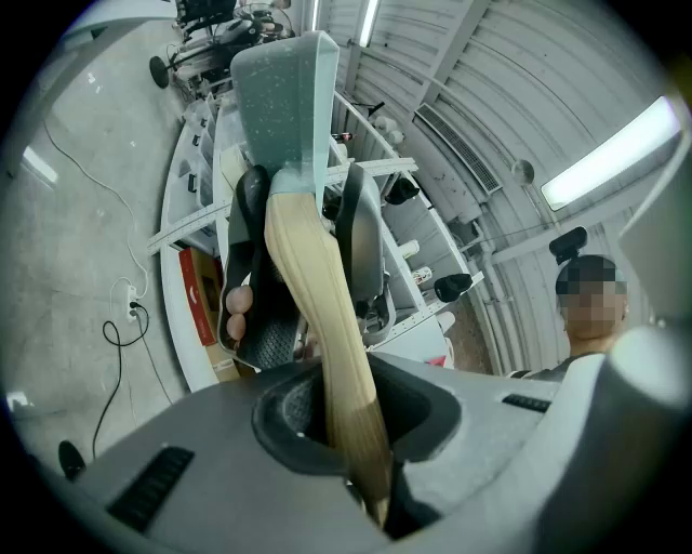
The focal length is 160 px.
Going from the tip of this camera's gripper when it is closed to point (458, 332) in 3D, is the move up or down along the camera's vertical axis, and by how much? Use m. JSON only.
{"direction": "down", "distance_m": 0.571}

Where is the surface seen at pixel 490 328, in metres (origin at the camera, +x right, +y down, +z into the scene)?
(1.570, 0.587, 1.407)

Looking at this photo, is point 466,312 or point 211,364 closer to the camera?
point 211,364

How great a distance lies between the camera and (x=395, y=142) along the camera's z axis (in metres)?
1.240

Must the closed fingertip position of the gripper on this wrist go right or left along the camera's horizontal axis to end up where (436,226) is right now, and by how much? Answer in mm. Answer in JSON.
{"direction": "right", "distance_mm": 585}

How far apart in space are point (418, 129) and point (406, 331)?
2.057 m

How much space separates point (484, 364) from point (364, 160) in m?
2.669

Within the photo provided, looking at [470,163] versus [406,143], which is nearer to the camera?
[470,163]

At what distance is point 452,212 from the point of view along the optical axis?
1.465 meters

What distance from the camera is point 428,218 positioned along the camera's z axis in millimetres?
1018

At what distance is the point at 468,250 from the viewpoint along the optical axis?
1.479m

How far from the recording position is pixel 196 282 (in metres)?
0.757

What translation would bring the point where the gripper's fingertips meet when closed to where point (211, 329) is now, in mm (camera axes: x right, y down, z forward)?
(-763, 251, 623)

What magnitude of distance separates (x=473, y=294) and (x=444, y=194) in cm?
112.7

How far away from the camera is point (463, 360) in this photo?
1.463 m

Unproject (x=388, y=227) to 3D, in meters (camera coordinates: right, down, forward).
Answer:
(0.404, -0.458, 1.527)

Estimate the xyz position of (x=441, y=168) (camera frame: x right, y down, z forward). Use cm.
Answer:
(96.2, -108.7, 135.4)

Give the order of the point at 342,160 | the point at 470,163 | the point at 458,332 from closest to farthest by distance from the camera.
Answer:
the point at 342,160 → the point at 470,163 → the point at 458,332

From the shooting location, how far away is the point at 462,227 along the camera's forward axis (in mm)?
1494

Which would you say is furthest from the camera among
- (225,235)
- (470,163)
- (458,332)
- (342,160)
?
(458,332)

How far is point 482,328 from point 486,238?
40.70 inches

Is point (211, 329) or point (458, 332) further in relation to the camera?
point (458, 332)

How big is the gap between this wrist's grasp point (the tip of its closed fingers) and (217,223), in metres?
0.971

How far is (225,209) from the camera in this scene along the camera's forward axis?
0.733 meters

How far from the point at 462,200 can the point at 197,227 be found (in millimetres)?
2083

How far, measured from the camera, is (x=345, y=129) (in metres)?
1.421

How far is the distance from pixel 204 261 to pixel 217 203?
439 millimetres
